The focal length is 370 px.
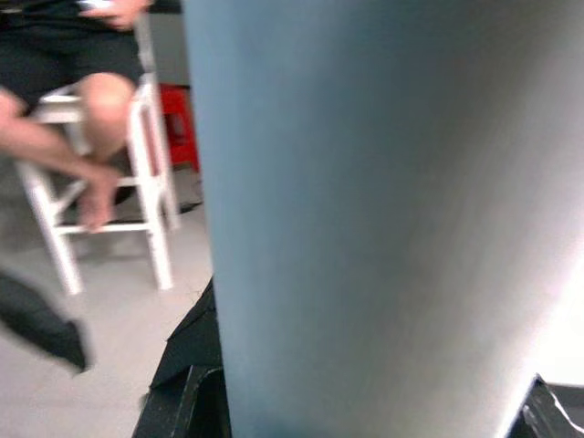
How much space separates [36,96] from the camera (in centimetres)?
90.1

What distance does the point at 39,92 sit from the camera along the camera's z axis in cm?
90.2

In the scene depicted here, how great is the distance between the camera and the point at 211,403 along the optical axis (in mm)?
62

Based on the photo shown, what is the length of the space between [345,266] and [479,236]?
1.6cm

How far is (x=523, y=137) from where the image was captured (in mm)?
38

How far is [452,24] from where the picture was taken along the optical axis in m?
0.035

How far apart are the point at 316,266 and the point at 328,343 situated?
0.041 feet

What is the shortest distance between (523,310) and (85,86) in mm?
1039

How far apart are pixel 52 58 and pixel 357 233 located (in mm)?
1106

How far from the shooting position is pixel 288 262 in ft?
0.155

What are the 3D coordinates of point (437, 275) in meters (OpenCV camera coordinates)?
(0.018, 0.007, 0.045)

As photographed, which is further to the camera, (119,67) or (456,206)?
(119,67)

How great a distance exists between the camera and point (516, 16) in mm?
35

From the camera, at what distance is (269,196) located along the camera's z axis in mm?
44

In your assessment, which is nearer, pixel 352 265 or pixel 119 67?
pixel 352 265

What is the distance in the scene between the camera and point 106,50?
89.5 cm

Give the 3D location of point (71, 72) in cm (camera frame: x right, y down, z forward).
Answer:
(-54.7, -35.7, 91.2)

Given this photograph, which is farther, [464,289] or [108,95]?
[108,95]

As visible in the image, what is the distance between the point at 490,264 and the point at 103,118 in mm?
998

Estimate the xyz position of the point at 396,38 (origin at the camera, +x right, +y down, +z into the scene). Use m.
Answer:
(0.010, -0.017, 0.035)
